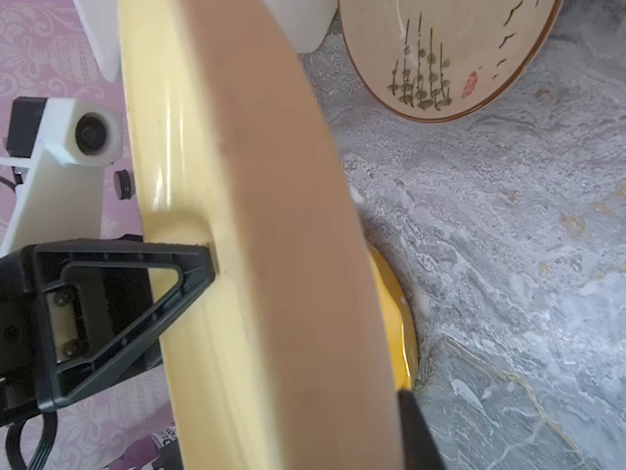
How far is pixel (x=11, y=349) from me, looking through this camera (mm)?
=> 205 millimeters
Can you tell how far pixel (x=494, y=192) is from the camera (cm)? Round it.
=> 27 centimeters
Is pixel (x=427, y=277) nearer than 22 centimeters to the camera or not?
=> nope
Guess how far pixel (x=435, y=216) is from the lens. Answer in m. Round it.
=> 0.32 meters
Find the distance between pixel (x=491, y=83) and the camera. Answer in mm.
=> 233 millimeters
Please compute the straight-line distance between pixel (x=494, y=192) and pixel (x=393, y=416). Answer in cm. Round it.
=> 24 centimeters
